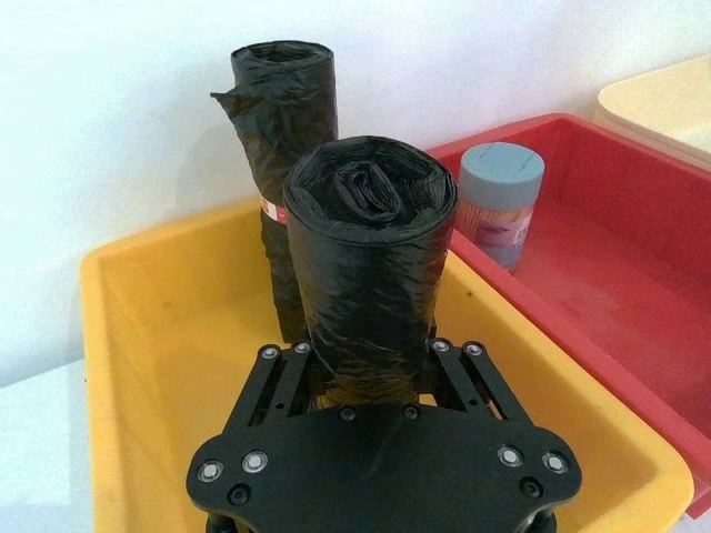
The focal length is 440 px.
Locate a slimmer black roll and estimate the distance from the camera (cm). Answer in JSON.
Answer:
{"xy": [284, 123], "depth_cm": 19.0}

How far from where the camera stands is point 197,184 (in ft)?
0.860

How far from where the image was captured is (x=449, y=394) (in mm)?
141

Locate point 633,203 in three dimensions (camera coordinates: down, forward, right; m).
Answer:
(-0.046, 0.312, 0.201)

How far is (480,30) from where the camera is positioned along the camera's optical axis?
290mm

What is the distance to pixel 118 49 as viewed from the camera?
201 mm

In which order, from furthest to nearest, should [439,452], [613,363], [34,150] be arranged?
[34,150], [613,363], [439,452]

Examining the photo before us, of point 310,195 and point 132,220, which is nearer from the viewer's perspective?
point 310,195

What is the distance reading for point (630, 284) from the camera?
29.7cm

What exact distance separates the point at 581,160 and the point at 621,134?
0.031 meters

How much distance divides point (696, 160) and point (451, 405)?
263 mm

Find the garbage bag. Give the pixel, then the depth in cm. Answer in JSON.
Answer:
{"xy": [373, 257], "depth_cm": 10.4}

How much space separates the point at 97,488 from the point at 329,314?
105mm

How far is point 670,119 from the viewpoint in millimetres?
422

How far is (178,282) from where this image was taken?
278 millimetres

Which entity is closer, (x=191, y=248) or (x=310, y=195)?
(x=310, y=195)

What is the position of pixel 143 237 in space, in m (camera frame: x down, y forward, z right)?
(-0.018, 0.260, -0.126)

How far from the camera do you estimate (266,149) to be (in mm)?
200
